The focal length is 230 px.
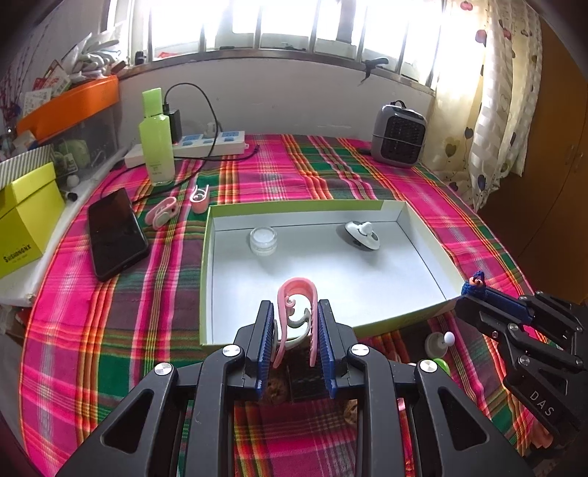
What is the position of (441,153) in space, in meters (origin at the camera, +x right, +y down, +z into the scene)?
(0.488, -0.319, 0.585)

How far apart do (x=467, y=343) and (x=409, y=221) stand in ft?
0.549

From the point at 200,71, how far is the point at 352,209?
50.8cm

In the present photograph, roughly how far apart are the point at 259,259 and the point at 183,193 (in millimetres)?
169

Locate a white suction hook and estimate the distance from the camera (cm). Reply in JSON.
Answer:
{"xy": [362, 235], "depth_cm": 22.9}

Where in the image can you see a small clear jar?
(263, 239)

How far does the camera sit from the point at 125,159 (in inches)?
13.22

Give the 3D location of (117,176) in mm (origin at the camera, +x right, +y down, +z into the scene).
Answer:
(-345, -144, 327)

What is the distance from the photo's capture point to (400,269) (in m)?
0.230

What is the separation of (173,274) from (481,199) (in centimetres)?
74.5

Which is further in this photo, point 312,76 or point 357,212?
point 312,76

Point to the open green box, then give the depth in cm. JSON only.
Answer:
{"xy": [294, 207], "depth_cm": 24.1}

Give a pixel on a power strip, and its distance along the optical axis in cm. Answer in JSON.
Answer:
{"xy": [206, 145], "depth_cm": 36.4}

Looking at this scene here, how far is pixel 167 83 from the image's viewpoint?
0.384m

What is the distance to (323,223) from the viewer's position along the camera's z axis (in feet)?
0.871

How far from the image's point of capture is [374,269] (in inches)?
8.91

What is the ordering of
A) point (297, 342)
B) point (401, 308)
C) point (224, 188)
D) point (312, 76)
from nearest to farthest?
point (297, 342) → point (401, 308) → point (224, 188) → point (312, 76)

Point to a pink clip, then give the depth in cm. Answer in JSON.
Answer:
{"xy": [298, 284], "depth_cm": 12.2}

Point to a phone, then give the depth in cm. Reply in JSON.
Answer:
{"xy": [115, 230], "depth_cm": 21.3}

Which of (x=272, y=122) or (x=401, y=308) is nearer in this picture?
(x=401, y=308)

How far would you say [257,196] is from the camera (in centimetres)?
29.6

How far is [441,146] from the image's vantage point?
1.876 ft

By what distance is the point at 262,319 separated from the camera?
101 mm
